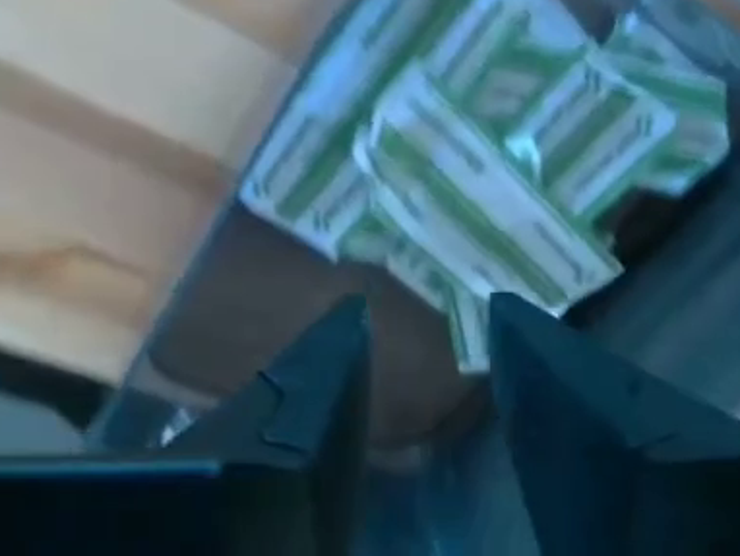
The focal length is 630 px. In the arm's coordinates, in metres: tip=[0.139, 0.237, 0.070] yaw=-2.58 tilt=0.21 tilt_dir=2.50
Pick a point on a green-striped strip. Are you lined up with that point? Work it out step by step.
Green-striped strip: pixel (401, 152)
Where the gripper would land: (400, 138)
Error right in the image: about 0.001 m
Error up in the image: about -0.004 m
Image right, in the arm's axes = (cos(yaw), sin(yaw)) = (cos(-2.58), sin(-2.58)) = (-0.846, -0.533)
Image up, in the arm's axes = (-sin(yaw), cos(yaw)) = (0.533, -0.846)
Move = error right * image right + error up * image up = 0.001 * (-0.846, -0.533) + (-0.004) * (0.533, -0.846) = (-0.003, 0.003) m
Target = tip + move = (0.139, 0.237) + (-0.003, 0.003) = (0.136, 0.240) m
Length of the move = sqrt((-0.003)^2 + 0.003^2) = 0.004 m
Lined up (within 0.02 m)? 0.004 < 0.02, so yes
